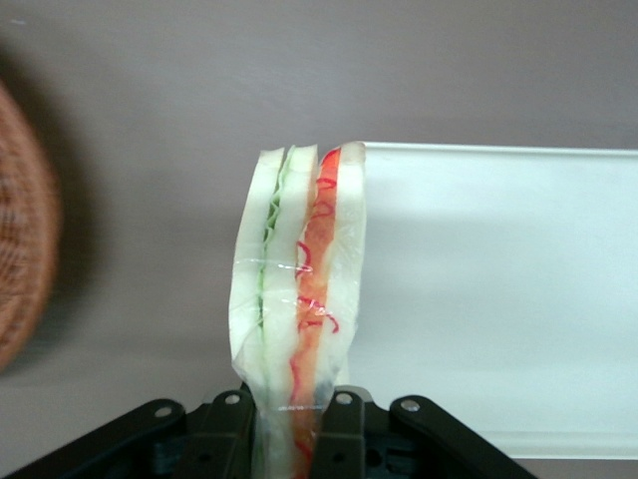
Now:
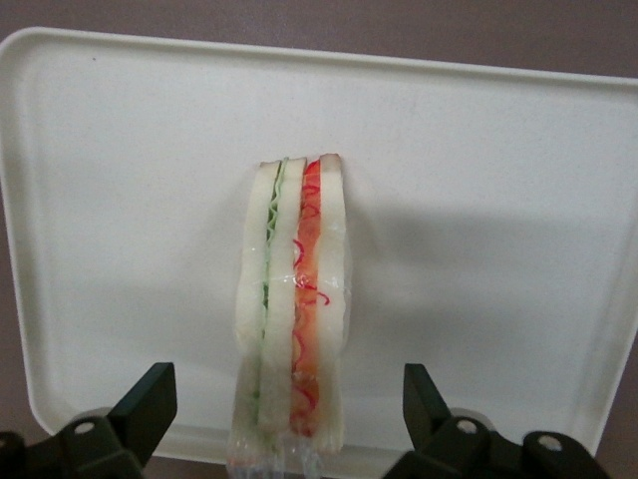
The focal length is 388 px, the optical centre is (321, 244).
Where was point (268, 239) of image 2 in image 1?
moved
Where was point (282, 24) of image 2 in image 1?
[528, 127]
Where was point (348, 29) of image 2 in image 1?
[575, 129]
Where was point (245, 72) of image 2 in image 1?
[500, 162]
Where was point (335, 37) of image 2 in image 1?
[566, 134]
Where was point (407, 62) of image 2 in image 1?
[620, 150]
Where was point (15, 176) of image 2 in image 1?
hidden
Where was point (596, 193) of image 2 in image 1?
out of view
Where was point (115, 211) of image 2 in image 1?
[389, 268]
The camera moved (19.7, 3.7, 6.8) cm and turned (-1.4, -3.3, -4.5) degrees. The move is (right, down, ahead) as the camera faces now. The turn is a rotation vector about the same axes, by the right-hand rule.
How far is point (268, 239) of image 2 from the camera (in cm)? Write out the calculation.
In image 1: it moved, so can't triangulate
Estimated depth: about 18.5 cm
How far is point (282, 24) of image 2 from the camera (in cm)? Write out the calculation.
In image 1: (528, 127)
Lens distortion: small
With the camera's turn undone = (528, 127) rotated by (1.4, 3.3, 4.5) degrees = (569, 131)
Disparity in x = 569 - 282 = 287 px
Pixels from centre = 569 - 321 = 248 px
Depth = (focal length * move right - pixels from centre * move ahead) / disparity = (388 * 19.7 - 248 * 6.8) / 287 = (7643.6 - 1686.4) / 287 = 5957.2 / 287 = 20.8 cm
